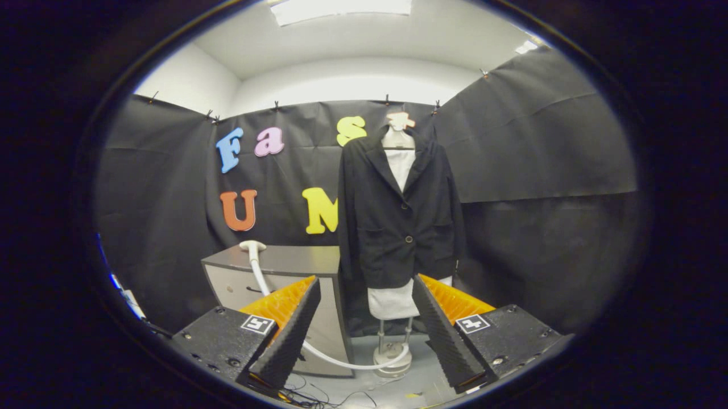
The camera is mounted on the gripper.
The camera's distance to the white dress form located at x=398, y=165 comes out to 24.9 inches.
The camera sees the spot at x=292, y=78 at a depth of 40.5 inches.
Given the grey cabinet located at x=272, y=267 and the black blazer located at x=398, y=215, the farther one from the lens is the black blazer.
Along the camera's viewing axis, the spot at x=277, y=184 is 40.2 inches out.
